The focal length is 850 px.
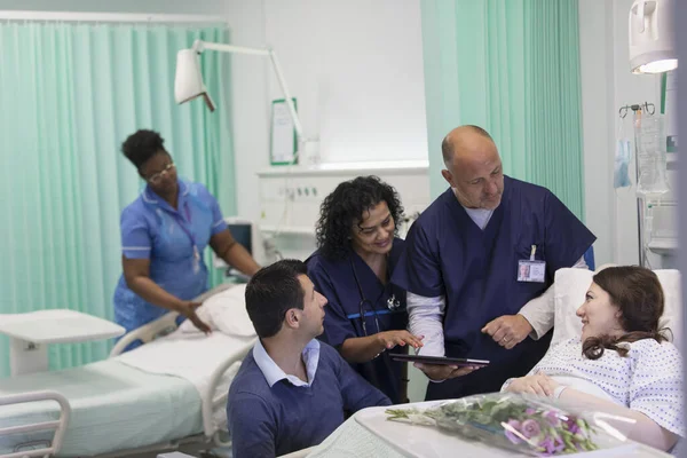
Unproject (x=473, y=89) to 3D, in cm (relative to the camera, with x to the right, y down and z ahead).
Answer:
(44, -47, 285)

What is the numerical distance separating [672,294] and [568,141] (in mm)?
1132

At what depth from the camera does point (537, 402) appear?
150 cm

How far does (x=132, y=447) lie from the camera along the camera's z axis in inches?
120

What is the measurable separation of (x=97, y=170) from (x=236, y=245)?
1.19 m

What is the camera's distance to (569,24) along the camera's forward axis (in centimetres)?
313

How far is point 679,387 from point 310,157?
10.2ft

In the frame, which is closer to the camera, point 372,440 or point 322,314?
point 372,440

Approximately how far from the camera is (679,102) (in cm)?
49

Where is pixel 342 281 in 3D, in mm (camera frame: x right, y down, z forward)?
(-2, 155, 2523)

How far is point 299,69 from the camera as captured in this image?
4.95m

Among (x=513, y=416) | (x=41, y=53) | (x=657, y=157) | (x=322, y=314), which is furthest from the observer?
(x=41, y=53)

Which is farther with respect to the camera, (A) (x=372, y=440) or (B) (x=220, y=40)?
(B) (x=220, y=40)

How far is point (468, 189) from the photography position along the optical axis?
2314 millimetres

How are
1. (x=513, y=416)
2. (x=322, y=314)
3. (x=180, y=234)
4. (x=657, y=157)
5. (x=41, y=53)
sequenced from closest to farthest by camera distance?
(x=513, y=416) → (x=322, y=314) → (x=657, y=157) → (x=180, y=234) → (x=41, y=53)

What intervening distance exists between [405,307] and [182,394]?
1057 millimetres

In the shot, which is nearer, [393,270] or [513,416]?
[513,416]

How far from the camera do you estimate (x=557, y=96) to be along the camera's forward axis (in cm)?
312

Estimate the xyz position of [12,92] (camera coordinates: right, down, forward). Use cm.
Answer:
(-170, -70, 434)

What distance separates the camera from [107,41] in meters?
4.61

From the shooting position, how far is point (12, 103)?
4348 mm

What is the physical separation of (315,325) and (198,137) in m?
3.07

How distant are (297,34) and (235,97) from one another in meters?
0.57
